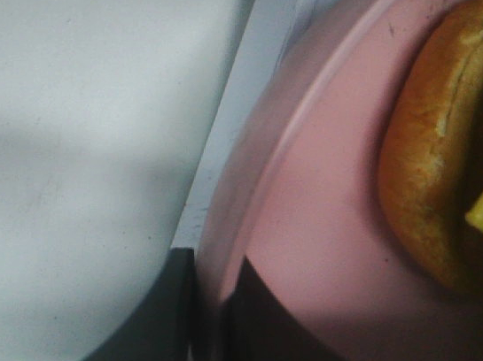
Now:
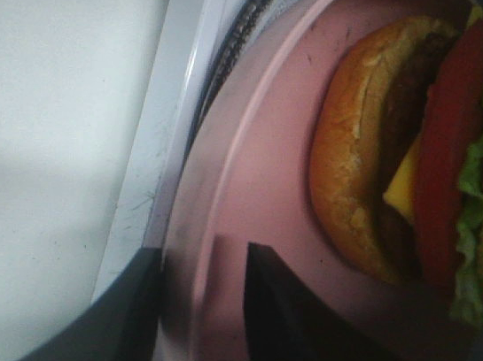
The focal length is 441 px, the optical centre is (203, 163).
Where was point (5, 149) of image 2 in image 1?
[88, 144]
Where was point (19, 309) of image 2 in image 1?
[88, 292]
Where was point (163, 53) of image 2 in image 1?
[244, 62]
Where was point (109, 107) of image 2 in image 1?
[183, 108]
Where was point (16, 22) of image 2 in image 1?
[108, 25]
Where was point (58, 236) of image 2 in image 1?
[128, 227]
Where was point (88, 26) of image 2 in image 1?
[171, 30]
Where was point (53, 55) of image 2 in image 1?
[138, 57]
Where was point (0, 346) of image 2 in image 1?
[69, 324]
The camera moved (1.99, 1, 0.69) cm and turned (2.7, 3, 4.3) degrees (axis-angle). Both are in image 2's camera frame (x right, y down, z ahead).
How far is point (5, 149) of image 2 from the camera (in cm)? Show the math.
Same point in image 1: (88, 144)
Lens distortion: small
Corrected for the turn = (88, 144) rotated by (-2.7, -3, -4.3) degrees = (63, 174)
Shift in x = 63 - 5 = 58 px
Pixels from centre = 63 - 203 = -140 px
Depth = (focal length × move right - pixels from centre × move ahead) / shift = (441 × 1.99 - (-140) × 0.69) / 58 = (877.59 - (-96.6)) / 58 = 974.19 / 58 = 16.8 cm
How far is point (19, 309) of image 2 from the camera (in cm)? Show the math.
Same point in image 1: (88, 292)
Lens distortion: small
Corrected for the turn = (88, 292) rotated by (-2.7, -3, -4.3) degrees = (72, 326)
Shift in x = 72 - 19 = 53 px
Pixels from centre = 72 - 203 = -131 px
Depth = (focal length × move right - pixels from centre × move ahead) / shift = (441 × 1.99 - (-131) × 0.69) / 53 = (877.59 - (-90.39)) / 53 = 967.98 / 53 = 18.3 cm
